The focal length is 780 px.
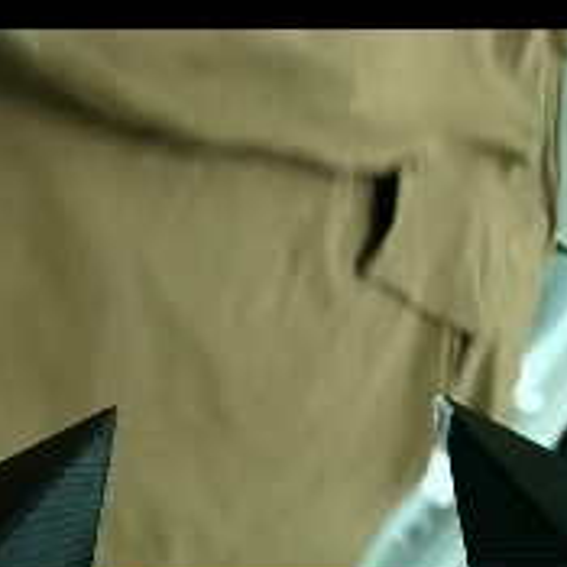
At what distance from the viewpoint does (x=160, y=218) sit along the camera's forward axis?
40.3cm

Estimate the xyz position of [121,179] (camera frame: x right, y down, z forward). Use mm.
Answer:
(-79, -51, 381)

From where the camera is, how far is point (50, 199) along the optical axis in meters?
0.353

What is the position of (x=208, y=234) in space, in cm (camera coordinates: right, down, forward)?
(-4.1, -2.7, 42.9)

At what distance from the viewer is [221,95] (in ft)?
1.401

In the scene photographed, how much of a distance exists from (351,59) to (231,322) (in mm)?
193

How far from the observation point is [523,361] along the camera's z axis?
0.731 m

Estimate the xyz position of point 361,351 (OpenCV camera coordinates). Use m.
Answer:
(0.055, 0.048, 0.550)

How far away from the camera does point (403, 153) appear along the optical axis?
567 millimetres

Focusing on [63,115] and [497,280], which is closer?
[63,115]

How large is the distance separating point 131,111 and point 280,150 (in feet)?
0.367

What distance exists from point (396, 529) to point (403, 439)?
76 millimetres

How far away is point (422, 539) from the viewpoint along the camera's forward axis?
2.075 feet

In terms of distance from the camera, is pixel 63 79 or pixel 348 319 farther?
pixel 348 319

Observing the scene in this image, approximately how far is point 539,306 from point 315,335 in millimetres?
358

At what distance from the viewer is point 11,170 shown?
1.103 ft

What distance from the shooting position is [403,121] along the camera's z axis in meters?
0.563

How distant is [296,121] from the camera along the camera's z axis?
0.476 metres

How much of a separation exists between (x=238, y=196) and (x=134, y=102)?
0.086 meters

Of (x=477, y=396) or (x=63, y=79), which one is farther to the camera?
(x=477, y=396)

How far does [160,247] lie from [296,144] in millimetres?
122
